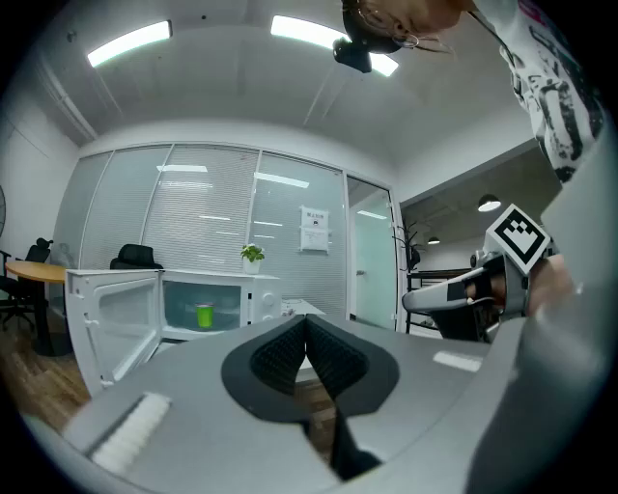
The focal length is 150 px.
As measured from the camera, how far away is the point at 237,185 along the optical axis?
4.436ft

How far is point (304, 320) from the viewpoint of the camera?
0.326 ft

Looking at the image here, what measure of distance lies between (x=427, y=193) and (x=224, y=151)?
9.028 ft

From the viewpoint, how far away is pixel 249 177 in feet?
4.624

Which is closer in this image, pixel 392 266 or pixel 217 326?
pixel 217 326

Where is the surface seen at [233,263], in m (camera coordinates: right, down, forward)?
(-0.660, 0.179, 1.239)

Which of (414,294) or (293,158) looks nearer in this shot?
(414,294)

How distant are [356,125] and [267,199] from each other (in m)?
2.087

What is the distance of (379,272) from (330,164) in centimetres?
160.4

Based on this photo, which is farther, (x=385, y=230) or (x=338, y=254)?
(x=385, y=230)

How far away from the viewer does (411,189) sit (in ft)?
6.258

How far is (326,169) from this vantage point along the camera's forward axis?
1.752 meters

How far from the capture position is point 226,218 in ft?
4.188

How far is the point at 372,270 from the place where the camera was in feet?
5.982

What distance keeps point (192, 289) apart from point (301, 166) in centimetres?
167.0

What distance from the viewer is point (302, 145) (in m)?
1.680

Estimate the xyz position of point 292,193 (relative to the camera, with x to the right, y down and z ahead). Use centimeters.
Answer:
(-15.1, -56.0, 154.2)

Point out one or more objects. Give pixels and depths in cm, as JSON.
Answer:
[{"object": "cup", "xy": [203, 314], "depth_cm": 43.8}]
